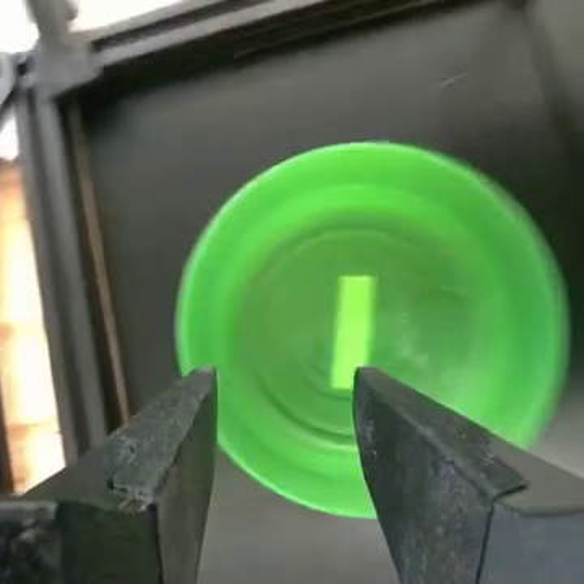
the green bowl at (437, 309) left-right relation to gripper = Right
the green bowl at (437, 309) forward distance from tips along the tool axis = 93 mm
